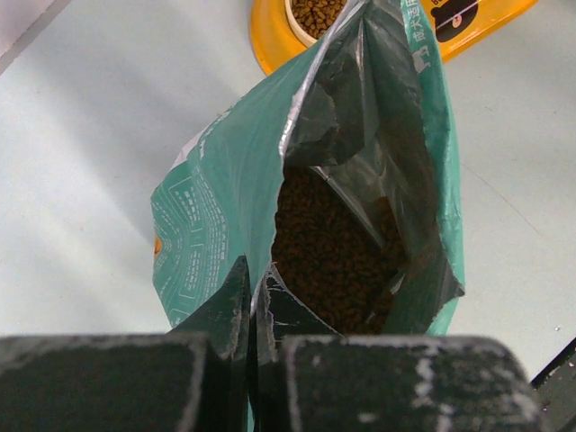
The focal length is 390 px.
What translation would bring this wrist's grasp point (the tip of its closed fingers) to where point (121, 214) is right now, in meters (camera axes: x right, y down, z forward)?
(-0.188, -0.020, 0.303)

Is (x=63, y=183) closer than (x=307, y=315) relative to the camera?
No

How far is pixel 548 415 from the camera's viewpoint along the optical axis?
1.378 ft

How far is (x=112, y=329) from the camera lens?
1.437ft

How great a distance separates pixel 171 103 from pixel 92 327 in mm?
282

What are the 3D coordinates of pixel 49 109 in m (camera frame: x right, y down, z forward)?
(-0.301, -0.134, 0.464)

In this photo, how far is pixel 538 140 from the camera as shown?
447 millimetres

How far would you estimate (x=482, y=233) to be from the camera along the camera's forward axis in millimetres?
440

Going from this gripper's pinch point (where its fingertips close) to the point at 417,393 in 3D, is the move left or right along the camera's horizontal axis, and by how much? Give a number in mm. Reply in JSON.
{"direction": "right", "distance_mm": 24}

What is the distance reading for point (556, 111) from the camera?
0.45 meters

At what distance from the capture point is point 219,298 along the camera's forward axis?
9.9 cm

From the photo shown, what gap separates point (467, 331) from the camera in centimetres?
43.3

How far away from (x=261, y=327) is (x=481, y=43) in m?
0.49

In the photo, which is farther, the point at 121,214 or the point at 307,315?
the point at 121,214

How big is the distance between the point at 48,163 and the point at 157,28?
0.708ft

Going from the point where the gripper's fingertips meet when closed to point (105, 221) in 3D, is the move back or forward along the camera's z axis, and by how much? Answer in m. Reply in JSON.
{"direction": "forward", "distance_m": 0.303}

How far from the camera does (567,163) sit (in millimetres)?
444

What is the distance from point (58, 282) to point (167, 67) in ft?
0.96

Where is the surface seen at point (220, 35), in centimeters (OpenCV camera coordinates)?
(-8.2, -21.9, 46.4)

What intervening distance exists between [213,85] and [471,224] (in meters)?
0.34

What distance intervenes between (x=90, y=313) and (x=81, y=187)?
6.02 inches

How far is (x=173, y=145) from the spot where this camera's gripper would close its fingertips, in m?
0.35

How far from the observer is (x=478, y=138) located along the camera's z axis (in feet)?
1.47

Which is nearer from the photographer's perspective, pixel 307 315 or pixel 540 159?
pixel 307 315

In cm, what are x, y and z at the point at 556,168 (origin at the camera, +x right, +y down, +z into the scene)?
(29.4, -5.2, 44.4)
